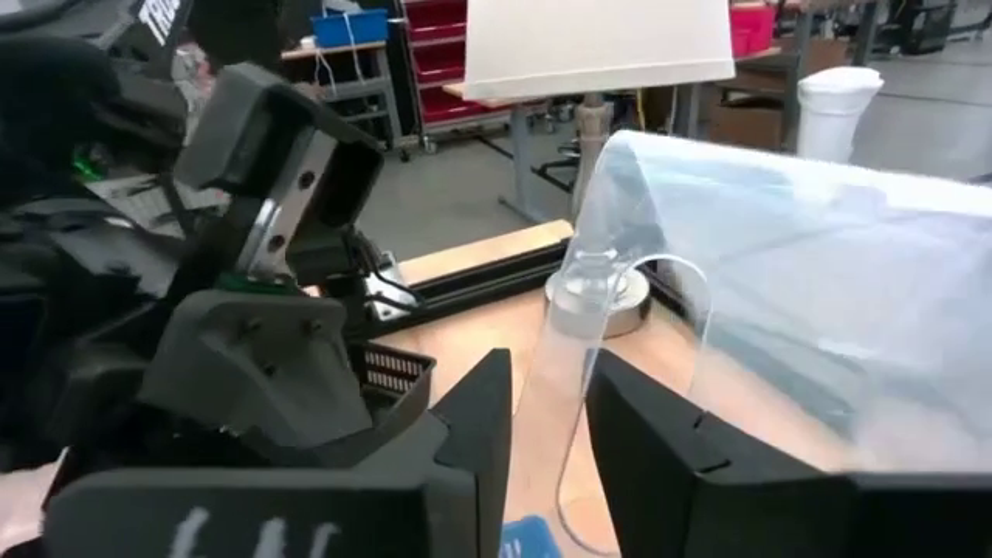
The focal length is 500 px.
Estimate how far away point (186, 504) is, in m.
0.04
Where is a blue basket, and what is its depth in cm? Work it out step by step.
Location: (369, 28)
Endpoints: (314, 32), (387, 24)
Apparent span = sqrt((387 - 314)^2 + (32 - 24)^2) = 73 px
True span: about 49.5 cm
Depth = focal length * true span / apparent span = 500 * 49.5 / 73 = 339.0 cm
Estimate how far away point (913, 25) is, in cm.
393.8
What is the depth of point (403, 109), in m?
3.98
